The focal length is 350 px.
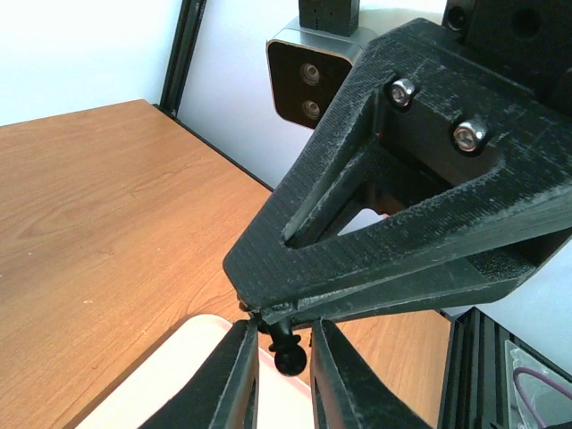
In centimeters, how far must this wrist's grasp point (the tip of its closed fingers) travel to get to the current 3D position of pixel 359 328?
42.1

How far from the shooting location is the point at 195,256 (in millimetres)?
461

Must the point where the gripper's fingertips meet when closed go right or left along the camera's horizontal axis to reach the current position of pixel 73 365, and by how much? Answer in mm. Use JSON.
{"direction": "left", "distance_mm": 190}

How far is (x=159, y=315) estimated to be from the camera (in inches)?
15.05

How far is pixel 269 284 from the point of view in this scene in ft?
0.254

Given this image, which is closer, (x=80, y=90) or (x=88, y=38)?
(x=88, y=38)

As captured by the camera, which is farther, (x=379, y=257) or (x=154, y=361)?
(x=154, y=361)

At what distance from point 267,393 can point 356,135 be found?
34.2cm

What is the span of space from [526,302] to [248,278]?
0.668 metres

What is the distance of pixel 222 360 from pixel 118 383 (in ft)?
1.021

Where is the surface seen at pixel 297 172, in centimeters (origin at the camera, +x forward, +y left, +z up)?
(9.0, -0.4, 1.1)

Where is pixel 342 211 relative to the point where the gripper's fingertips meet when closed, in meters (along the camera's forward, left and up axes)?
(0.023, -0.019, 0.036)

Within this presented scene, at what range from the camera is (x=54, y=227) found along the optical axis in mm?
408

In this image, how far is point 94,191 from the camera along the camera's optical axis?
0.471 m

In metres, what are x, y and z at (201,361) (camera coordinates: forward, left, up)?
(0.362, 0.084, -0.151)

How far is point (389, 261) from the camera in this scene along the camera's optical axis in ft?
0.237

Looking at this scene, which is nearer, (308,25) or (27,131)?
(308,25)

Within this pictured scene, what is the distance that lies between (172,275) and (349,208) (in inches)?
13.79

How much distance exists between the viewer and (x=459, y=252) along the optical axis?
0.244 ft

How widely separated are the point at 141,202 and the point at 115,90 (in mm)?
263

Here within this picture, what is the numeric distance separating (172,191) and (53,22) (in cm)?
27.2

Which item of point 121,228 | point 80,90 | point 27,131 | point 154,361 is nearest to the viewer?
point 154,361

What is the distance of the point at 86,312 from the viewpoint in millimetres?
353

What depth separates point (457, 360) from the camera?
0.524m

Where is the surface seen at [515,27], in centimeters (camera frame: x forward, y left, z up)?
(7.7, -5.2, 4.2)

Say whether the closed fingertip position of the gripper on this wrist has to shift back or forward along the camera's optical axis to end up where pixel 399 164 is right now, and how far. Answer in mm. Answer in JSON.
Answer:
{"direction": "forward", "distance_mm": 23}

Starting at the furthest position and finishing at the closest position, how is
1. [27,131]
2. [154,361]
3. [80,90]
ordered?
[80,90] > [27,131] > [154,361]
